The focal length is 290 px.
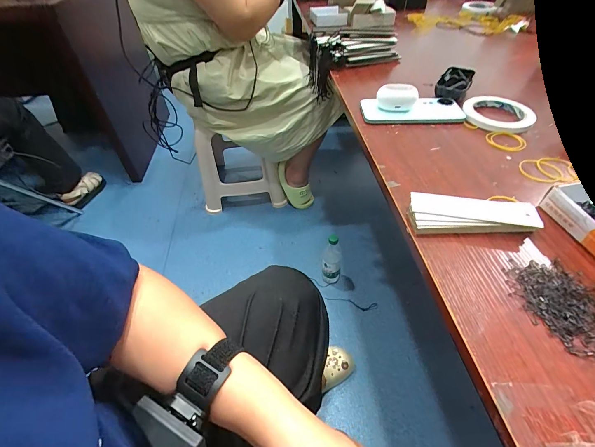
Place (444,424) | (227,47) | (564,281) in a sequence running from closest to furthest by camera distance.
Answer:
(564,281) < (444,424) < (227,47)

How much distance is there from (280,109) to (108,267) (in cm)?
82.5

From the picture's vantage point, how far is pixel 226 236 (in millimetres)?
1403

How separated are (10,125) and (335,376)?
60.27 inches

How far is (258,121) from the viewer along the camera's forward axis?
3.346 feet

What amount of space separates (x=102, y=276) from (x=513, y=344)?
337 millimetres

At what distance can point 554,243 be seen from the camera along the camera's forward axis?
0.999 ft

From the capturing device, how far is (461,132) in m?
0.46

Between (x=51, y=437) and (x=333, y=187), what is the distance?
1.56 m

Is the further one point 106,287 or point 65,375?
point 106,287

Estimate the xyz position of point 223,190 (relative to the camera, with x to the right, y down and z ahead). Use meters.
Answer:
(-0.325, -0.146, 1.280)

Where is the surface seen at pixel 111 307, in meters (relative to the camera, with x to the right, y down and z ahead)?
(-0.153, 0.069, 0.240)

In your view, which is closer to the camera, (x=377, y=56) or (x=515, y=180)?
(x=515, y=180)

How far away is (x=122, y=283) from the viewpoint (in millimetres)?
258

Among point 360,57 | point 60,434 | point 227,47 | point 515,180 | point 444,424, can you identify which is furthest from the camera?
point 227,47

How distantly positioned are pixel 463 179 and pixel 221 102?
2.716ft

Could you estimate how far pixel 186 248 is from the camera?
4.793 feet

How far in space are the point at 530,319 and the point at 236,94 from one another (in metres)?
0.93

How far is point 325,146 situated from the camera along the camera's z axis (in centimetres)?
158.0

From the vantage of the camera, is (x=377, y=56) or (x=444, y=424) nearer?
(x=377, y=56)

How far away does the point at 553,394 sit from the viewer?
0.676ft

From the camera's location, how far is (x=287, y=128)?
3.252 feet

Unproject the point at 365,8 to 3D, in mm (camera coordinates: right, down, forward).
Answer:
(193, -613, 829)
